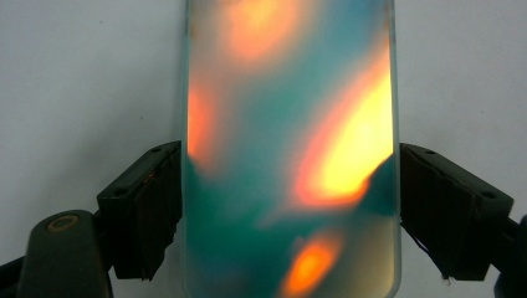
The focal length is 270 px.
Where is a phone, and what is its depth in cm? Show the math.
Location: (291, 236)
Edge pixels: (187, 149), (395, 149)
Apparent size = 395 - 187 = 208 px
Physical size ≈ 6.6 cm
Depth = focal length * physical size / apparent size = 270 * 6.6 / 208 = 8.6 cm
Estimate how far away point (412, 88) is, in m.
0.103
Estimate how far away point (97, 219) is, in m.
0.065
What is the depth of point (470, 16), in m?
0.105
